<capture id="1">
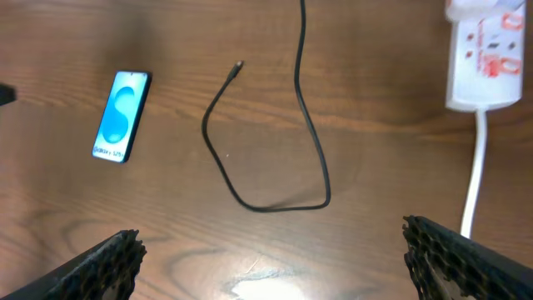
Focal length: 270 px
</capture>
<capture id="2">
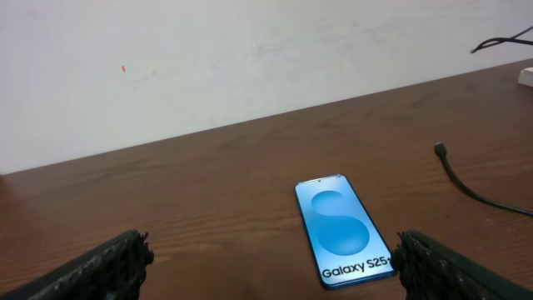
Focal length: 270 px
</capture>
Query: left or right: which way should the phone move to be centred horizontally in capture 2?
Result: left
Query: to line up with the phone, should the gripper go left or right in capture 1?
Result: left
